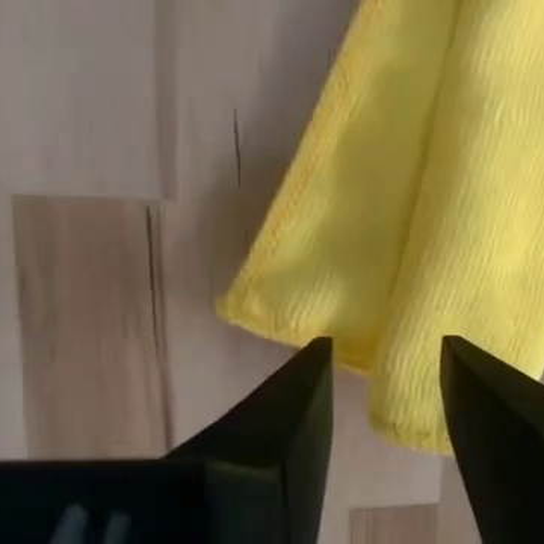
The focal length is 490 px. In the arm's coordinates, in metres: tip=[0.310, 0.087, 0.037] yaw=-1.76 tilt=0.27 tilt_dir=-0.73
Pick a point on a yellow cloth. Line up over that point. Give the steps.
Yellow cloth: pixel (422, 241)
Spot straight below the gripper: (371, 334)
Offset right in the image ≈ 0.014 m
Offset up in the image ≈ 0.025 m
Image right, in the arm's axes = (cos(yaw), sin(yaw)) = (cos(-1.76), sin(-1.76)) = (-0.188, -0.982)
Image up, in the arm's axes = (-sin(yaw), cos(yaw)) = (0.982, -0.188)
Move = offset right * image right + offset up * image up = 0.014 * (-0.188, -0.982) + 0.025 * (0.982, -0.188) = (0.022, -0.018) m
Target = tip + move = (0.310, 0.087) + (0.022, -0.018) = (0.332, 0.069) m
Length of the move = sqrt(0.022^2 + (-0.018)^2) = 0.028 m
Lined up to begin with (within 0.02 m)? 0.028 >= 0.02, so no
